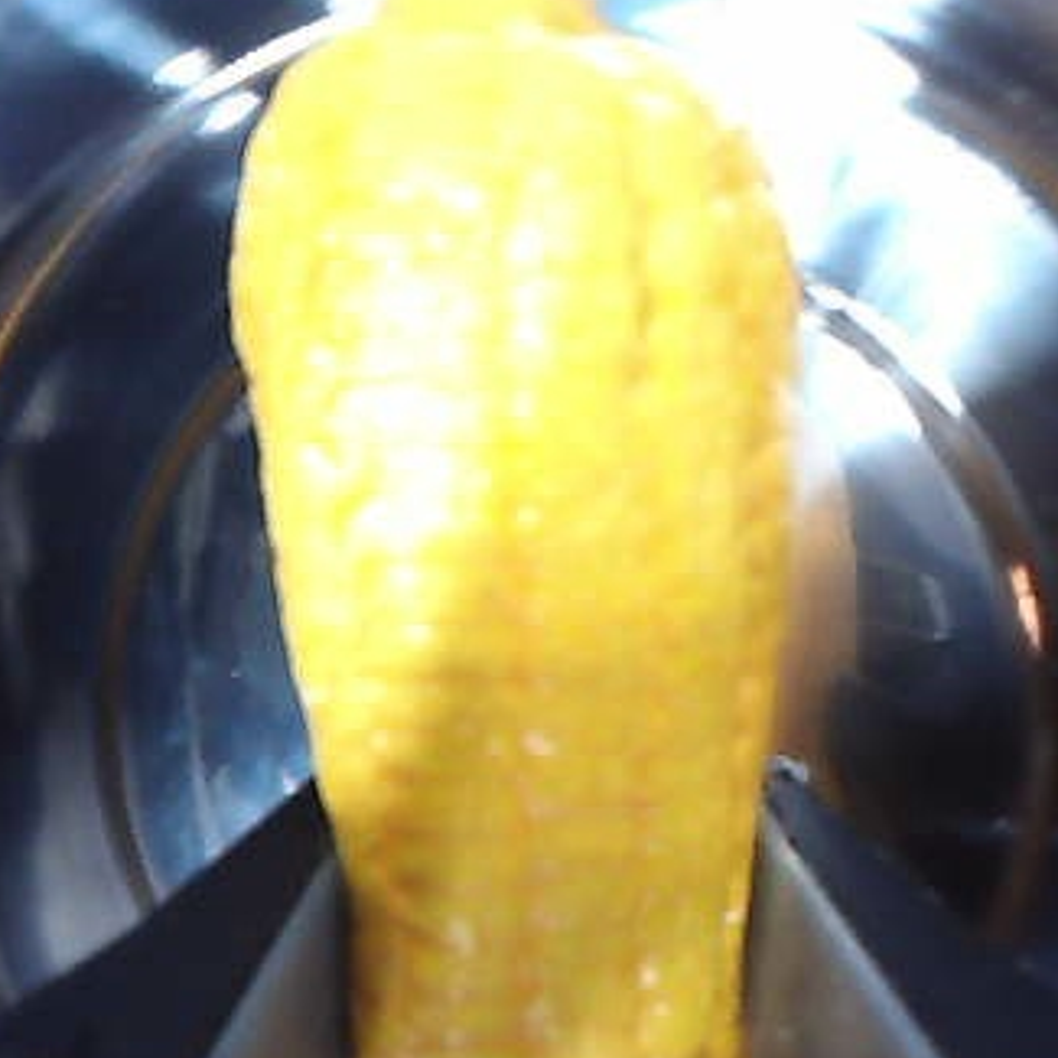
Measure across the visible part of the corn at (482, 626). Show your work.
True size ~ 3.8 cm
Opposite edges: (284, 626), (786, 626)
Size in pixels = 786 - 284 = 502 px
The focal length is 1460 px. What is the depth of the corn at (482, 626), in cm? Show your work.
Distance = focal length * true size / size in pixels = 1460 * 3.8 / 502 = 11.1 cm
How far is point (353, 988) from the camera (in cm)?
8.9
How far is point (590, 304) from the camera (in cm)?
9.9
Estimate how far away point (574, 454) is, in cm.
10.0
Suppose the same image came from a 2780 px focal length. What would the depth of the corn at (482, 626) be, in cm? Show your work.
Distance = focal length * true size / size in pixels = 2780 * 3.8 / 502 = 21.0 cm
